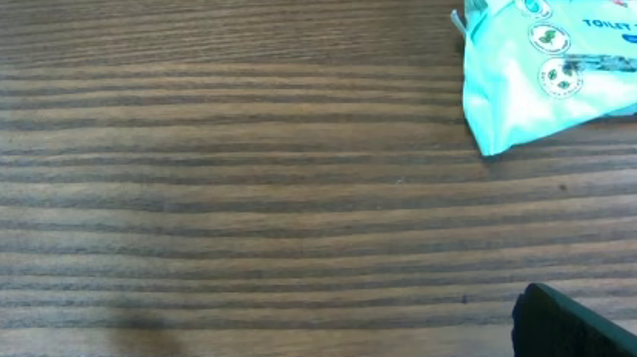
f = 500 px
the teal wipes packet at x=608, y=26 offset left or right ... 125 millimeters to the right.
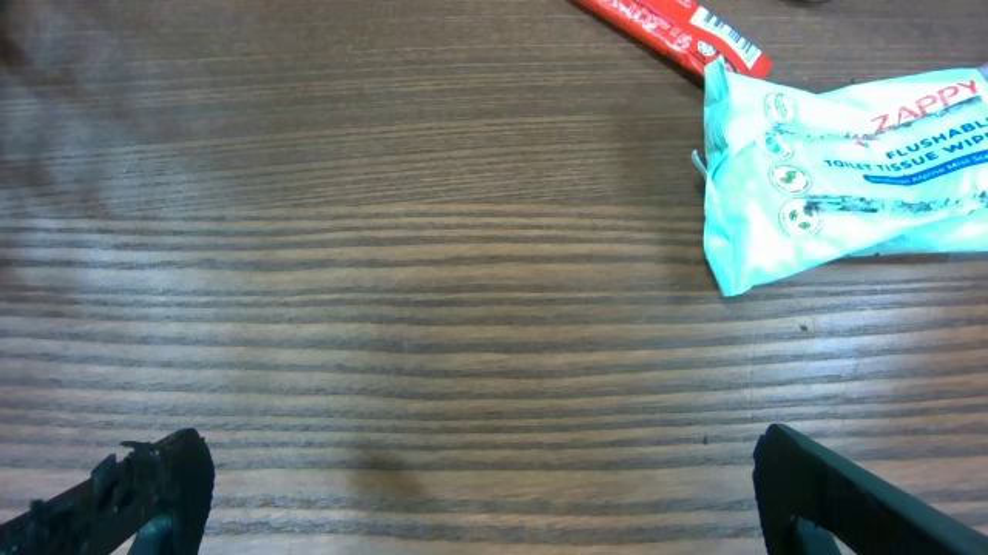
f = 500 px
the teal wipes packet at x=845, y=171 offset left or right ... 122 millimeters to the right.
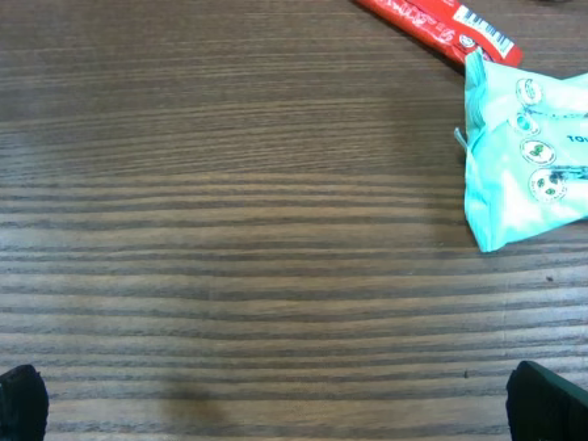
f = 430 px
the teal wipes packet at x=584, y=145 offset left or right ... 123 millimeters to the right.
